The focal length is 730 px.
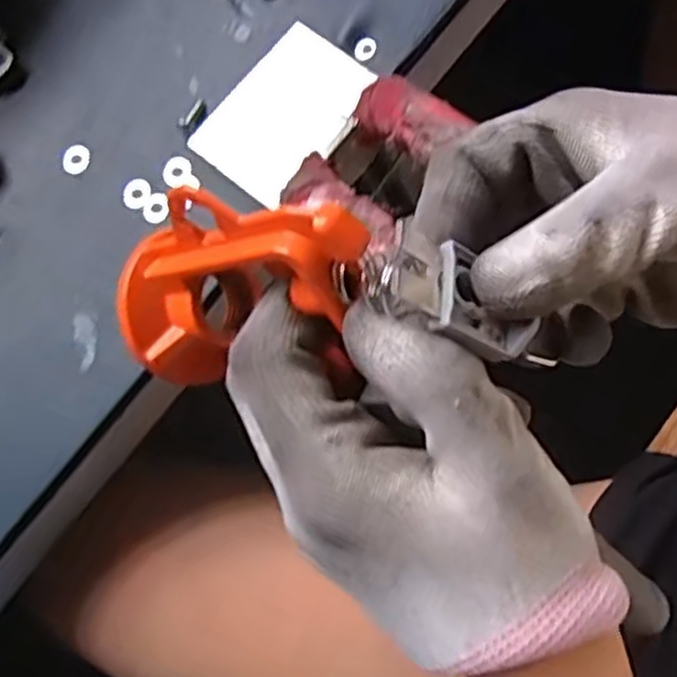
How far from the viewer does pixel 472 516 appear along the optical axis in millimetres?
177

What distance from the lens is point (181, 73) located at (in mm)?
345

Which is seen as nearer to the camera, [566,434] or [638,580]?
[638,580]

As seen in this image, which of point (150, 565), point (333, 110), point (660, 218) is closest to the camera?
point (660, 218)

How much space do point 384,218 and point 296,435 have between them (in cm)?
12.0

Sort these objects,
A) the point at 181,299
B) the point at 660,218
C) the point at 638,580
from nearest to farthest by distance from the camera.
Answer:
the point at 660,218
the point at 181,299
the point at 638,580

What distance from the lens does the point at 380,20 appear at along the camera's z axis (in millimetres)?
326

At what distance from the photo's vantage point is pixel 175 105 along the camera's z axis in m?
0.342

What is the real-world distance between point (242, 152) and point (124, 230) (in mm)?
62

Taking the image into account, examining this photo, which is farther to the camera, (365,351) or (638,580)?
(638,580)

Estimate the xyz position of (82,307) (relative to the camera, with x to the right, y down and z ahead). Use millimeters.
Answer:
(-107, -14, 332)

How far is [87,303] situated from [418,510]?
205 mm

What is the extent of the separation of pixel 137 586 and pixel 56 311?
5.05 inches

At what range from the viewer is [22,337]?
0.340 meters

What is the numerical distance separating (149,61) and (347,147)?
11.6 cm

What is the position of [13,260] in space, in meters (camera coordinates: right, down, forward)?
(-0.141, -0.036, 0.348)

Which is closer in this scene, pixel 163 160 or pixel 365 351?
pixel 365 351

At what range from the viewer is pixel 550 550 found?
18.1cm

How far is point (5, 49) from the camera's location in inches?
14.26

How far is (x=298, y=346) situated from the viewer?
18.7cm

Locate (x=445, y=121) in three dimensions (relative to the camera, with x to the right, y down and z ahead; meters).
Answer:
(0.042, -0.084, 0.275)

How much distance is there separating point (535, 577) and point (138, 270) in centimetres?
13.5

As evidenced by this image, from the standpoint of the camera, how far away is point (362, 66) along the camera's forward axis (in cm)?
31.8
